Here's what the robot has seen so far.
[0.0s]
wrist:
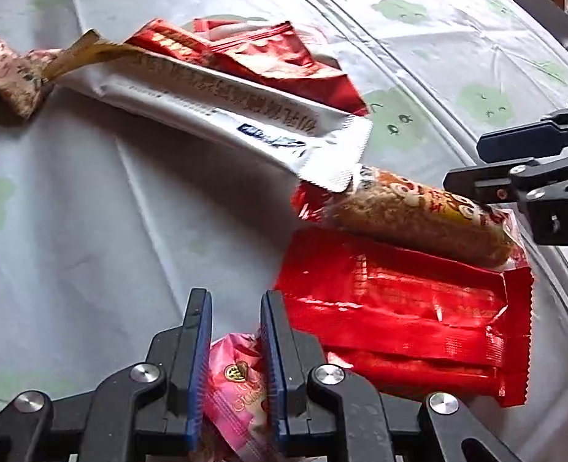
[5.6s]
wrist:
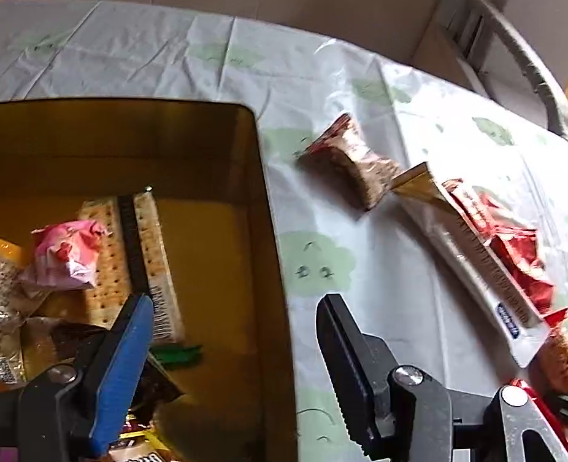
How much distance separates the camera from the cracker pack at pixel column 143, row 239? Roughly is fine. 193 mm
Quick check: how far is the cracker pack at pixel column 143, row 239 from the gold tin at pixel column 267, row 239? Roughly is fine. 67 mm
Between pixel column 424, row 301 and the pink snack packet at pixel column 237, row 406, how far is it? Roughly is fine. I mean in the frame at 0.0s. 81 mm
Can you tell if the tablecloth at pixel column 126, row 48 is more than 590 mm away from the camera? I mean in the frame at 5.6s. no
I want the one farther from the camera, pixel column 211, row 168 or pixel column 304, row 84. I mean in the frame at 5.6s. pixel column 304, row 84
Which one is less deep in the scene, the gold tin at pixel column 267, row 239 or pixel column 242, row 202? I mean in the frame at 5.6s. the gold tin at pixel column 267, row 239
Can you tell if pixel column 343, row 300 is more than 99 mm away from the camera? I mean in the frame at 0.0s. yes
